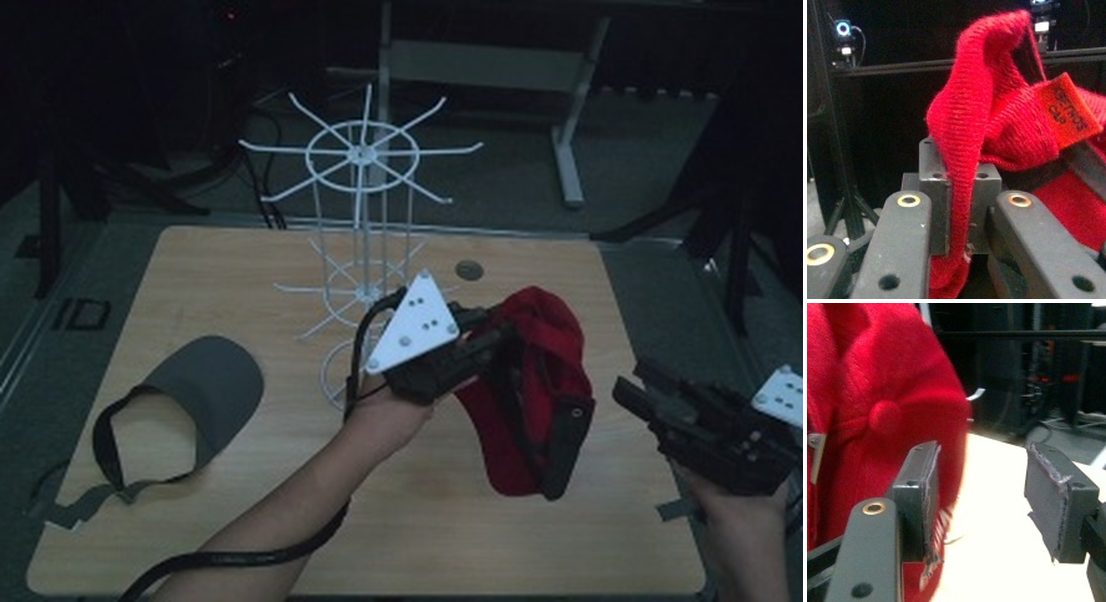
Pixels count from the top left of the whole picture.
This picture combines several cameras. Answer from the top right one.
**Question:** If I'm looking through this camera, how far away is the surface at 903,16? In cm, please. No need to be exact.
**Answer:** ~121 centimetres

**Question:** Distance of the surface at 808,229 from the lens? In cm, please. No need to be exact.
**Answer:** ~167 centimetres

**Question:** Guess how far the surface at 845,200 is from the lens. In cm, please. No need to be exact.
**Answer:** ~142 centimetres

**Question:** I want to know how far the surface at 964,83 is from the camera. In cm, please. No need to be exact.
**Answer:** ~8 centimetres

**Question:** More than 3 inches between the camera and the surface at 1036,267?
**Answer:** nope

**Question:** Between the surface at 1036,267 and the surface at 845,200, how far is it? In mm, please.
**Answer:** ~1520 millimetres

